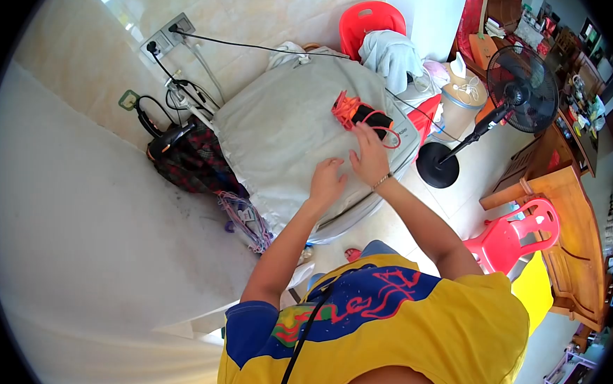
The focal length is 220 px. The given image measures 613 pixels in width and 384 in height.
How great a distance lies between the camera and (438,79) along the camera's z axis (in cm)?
93.8

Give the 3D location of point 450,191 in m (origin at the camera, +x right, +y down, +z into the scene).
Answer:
(1.052, -0.003, 1.318)

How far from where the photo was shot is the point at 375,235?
53.23 inches

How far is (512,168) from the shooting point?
3.330 ft

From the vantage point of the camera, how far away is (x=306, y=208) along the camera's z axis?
0.443 meters

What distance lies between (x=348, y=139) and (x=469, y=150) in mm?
1374

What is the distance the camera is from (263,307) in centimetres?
30.5

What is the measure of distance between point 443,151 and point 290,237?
1460 millimetres

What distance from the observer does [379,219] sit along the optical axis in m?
1.329

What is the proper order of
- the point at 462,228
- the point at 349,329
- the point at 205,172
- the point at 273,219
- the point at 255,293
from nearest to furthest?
the point at 349,329 → the point at 255,293 → the point at 273,219 → the point at 205,172 → the point at 462,228

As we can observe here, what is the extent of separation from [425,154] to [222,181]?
4.589 feet

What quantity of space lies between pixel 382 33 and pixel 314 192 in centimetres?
60.4

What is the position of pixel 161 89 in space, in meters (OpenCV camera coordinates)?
(-0.516, -0.360, 0.567)

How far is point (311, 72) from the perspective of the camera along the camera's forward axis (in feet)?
2.220

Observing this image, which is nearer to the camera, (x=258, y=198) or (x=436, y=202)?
(x=258, y=198)

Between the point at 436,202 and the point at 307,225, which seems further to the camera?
the point at 436,202

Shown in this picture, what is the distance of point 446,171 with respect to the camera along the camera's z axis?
1.321 metres

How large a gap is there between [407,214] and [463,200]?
1259 mm

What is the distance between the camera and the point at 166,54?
0.487m

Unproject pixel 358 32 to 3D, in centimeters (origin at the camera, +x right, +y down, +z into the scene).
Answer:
(21.0, -66.2, 69.5)

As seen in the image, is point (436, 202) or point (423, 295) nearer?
point (423, 295)

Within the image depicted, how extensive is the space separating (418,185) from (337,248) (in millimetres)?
739

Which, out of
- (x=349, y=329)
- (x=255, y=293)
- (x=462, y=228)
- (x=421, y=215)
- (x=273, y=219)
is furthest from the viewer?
(x=462, y=228)
